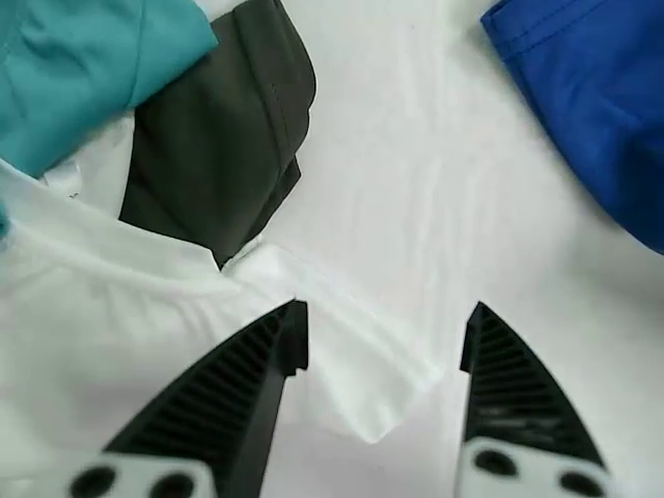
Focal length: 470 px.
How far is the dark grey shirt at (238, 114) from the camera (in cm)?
19.4
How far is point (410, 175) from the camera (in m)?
0.211
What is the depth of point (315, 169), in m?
0.218
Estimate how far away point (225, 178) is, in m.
0.191
